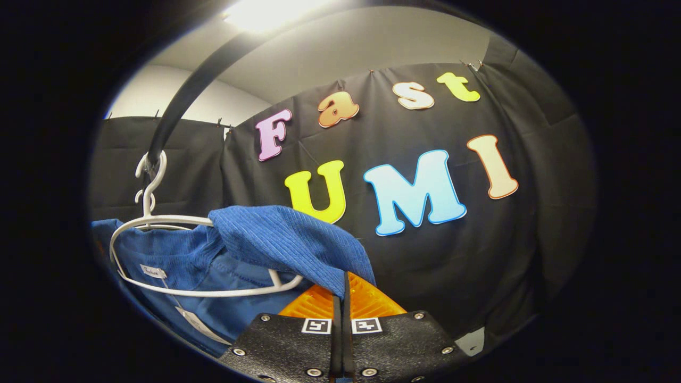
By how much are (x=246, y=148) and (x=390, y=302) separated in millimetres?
1150

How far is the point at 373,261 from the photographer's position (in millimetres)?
606

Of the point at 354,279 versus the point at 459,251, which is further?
the point at 459,251

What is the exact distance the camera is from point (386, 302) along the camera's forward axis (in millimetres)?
87

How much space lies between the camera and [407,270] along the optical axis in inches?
21.80

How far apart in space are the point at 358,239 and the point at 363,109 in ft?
2.245

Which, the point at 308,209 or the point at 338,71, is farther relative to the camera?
the point at 338,71

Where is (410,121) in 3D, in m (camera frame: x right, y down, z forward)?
(0.300, -0.372, 0.635)

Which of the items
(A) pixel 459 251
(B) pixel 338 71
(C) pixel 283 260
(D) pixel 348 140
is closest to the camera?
(C) pixel 283 260

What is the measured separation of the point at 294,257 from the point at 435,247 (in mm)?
585

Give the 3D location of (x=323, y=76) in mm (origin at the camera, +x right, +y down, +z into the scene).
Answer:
(-274, -2018, 1922)

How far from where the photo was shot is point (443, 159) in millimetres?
557

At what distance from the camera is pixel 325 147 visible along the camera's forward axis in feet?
2.558

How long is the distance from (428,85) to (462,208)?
699mm

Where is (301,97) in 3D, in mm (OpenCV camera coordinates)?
(-252, -703, 876)

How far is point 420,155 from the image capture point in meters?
0.603

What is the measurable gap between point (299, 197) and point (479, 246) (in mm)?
816

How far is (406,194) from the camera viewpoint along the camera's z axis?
1.973ft

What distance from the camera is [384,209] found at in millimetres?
627

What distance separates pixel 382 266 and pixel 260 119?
1189 millimetres

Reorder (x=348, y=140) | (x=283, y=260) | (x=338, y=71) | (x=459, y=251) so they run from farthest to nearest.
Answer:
1. (x=338, y=71)
2. (x=348, y=140)
3. (x=459, y=251)
4. (x=283, y=260)

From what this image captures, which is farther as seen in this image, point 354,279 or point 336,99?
point 336,99

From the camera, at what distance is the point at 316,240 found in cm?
14.7
